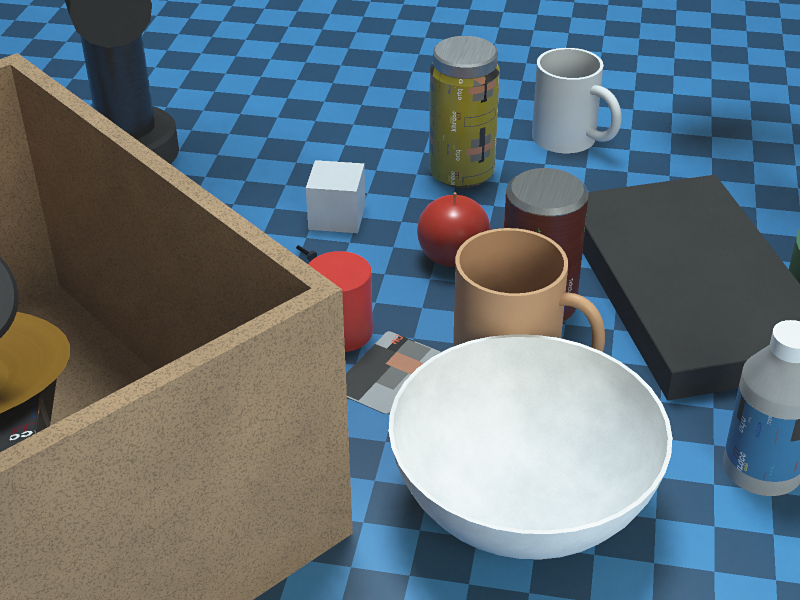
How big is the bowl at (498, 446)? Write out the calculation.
Physical span: about 18.9 cm
Endpoints: (391, 446), (671, 446)
Apparent span = 671 - 391 = 280 px
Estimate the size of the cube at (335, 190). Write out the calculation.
Physical span: about 6.4 cm
Endpoints: (333, 231), (338, 162)
Apparent span = sqrt((338 - 333)^2 + (231 - 162)^2) = 69 px
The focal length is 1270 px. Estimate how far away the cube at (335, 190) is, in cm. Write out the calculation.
Distance = focal length * physical span / apparent span = 1270 * 6.4 / 69 = 117.8 cm
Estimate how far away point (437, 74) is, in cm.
117.3
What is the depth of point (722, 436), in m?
0.971
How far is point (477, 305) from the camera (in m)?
0.944
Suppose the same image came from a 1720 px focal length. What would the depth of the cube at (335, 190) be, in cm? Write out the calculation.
Distance = focal length * physical span / apparent span = 1720 * 6.4 / 69 = 159.5 cm
